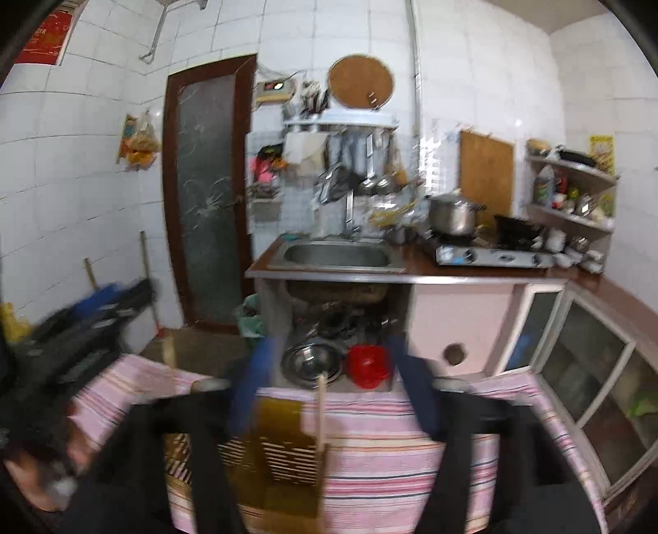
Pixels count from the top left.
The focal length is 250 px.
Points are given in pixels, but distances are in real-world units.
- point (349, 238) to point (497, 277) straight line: 0.77 metres
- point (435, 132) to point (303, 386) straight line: 1.53 metres
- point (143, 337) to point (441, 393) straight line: 2.01 metres
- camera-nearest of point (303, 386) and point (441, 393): point (441, 393)
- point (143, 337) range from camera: 1.44 metres
